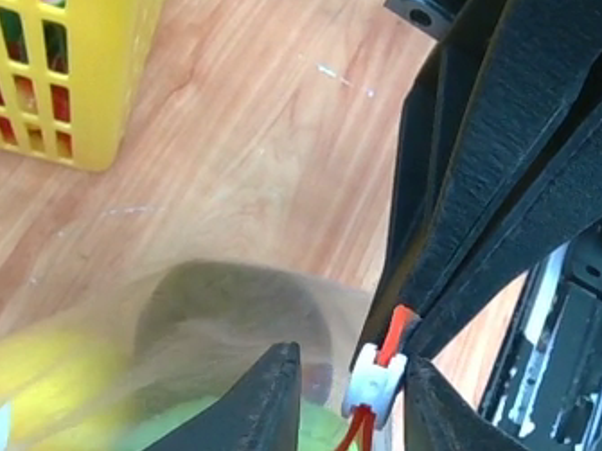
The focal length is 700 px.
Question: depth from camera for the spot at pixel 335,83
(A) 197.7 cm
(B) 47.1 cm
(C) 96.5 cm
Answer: (B) 47.1 cm

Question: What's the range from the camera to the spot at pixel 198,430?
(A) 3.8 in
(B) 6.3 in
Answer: (A) 3.8 in

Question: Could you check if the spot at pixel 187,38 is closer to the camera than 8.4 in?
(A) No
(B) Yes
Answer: (A) No

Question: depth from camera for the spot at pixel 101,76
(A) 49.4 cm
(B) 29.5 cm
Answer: (B) 29.5 cm

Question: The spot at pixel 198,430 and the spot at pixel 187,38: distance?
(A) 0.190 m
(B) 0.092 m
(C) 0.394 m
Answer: (C) 0.394 m

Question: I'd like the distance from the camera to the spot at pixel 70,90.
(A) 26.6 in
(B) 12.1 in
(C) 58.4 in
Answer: (B) 12.1 in

